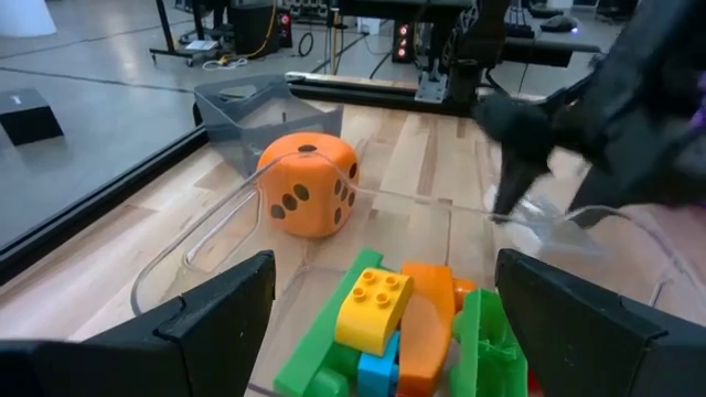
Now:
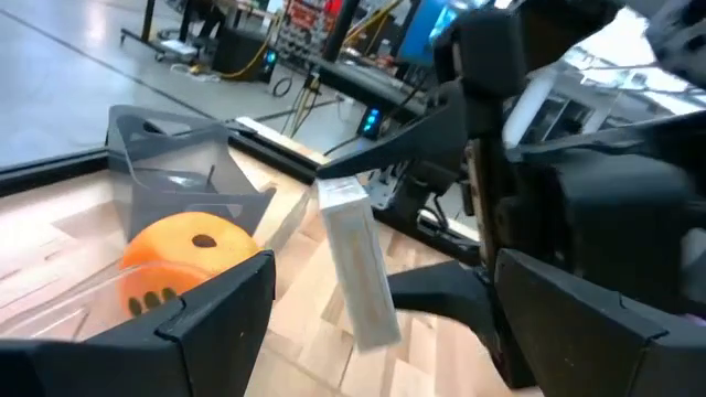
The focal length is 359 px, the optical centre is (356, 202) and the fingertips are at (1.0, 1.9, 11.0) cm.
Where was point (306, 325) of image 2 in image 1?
[408, 202]
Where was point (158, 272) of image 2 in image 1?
[288, 172]
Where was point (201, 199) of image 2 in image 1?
[289, 127]
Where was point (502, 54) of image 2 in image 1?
out of view
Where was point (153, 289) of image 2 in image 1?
[288, 190]
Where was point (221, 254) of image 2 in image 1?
[323, 151]
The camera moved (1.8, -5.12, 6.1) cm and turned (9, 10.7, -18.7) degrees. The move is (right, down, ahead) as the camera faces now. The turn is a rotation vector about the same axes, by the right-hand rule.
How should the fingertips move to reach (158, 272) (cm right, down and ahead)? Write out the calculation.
Same point in image 1: (288, 172)
Lens distortion: small
With the camera's turn undone = (288, 172) rotated by (-9, -10.7, 18.7) degrees = (222, 195)
Parallax in y = 195 - 272 = -77 px
Pixels from centre = 195 - 202 = -7 px
Depth = (focal length · move down - pixels from centre · move ahead) / parallax = (359 · (-5.12) - (-7) · 6.1) / (-77) = (-1838.08 - (-42.7)) / (-77) = -1795.38 / (-77) = 23.3 cm
Right of the camera = (x - centre x) · depth / focal length = (158 - 356) · 23.3 / 359 = -12.9 cm
Down from the camera = (y - centre y) · depth / focal length = (272 - 202) · 23.3 / 359 = 4.5 cm
From the fingertips = (right, down, depth) - fingertips = (-12.9, 4.5, 23.3) - (1.0, 1.9, 11.0) = (-13.9, 2.6, 12.3) cm
Between the fingers? no
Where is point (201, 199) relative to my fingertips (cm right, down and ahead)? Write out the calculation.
Same point in image 1: (289, 127)
Lens distortion: small
With the camera's turn undone = (289, 127) rotated by (-9, -10.7, 18.7) degrees = (240, 153)
Parallax in y = 153 - 199 = -46 px
Pixels from centre = 153 - 202 = -49 px
Depth = (focal length · move down - pixels from centre · move ahead) / parallax = (359 · (-5.12) - (-49) · 6.1) / (-46) = (-1838.08 - (-298.9)) / (-46) = -1539.18 / (-46) = 33.5 cm
Right of the camera = (x - centre x) · depth / focal length = (201 - 356) · 33.5 / 359 = -14.5 cm
Down from the camera = (y - centre y) · depth / focal length = (199 - 202) · 33.5 / 359 = -0.3 cm
From the fingertips = (right, down, depth) - fingertips = (-14.5, -0.3, 33.5) - (1.0, 1.9, 11.0) = (-15.5, -2.2, 22.5) cm
Between the fingers? no
